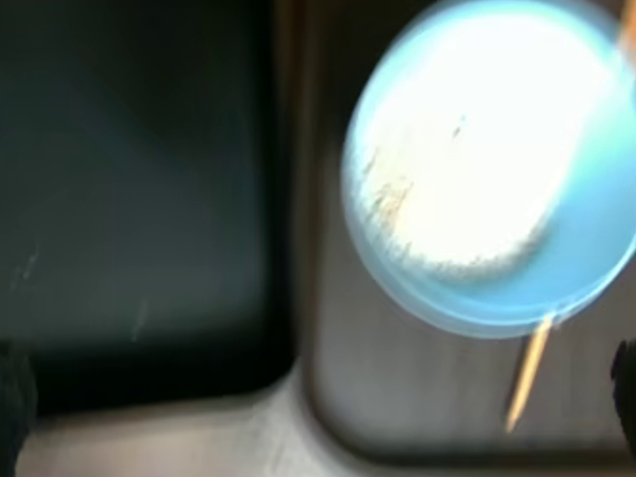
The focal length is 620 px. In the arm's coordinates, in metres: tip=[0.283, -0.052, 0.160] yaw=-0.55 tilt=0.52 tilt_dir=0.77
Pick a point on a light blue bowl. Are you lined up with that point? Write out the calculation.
Light blue bowl: pixel (495, 309)
Going straight down, the gripper lands at: (260, 247)
Error right in the image ~ 0.092 m
Error up in the image ~ -0.022 m
Image right, in the arm's axes = (cos(yaw), sin(yaw)) = (cos(-0.55), sin(-0.55)) = (0.853, -0.523)
Image up, in the arm's axes = (-sin(yaw), cos(yaw)) = (0.523, 0.853)
Move = error right * image right + error up * image up = 0.092 * (0.853, -0.523) + (-0.022) * (0.523, 0.853) = (0.067, -0.067) m
Target = tip + move = (0.283, -0.052) + (0.067, -0.067) = (0.350, -0.119) m
Distance to move = sqrt(0.067**2 + (-0.067)**2) = 0.095 m
Lined up (within 0.02 m)? 0.095 >= 0.02, so no
